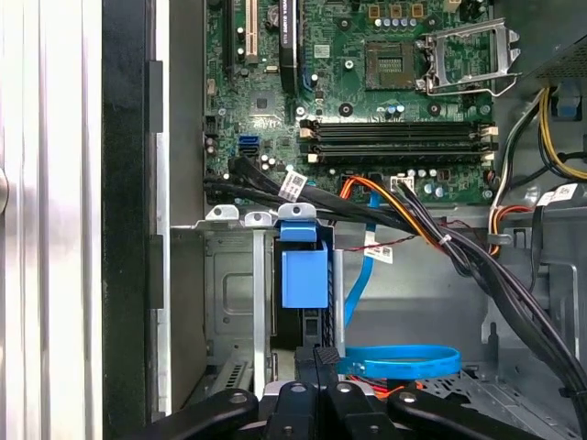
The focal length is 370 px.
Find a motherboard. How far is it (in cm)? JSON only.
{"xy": [318, 92], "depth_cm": 30.9}
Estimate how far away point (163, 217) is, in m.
0.158
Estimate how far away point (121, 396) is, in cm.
15.0
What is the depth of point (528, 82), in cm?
28.7
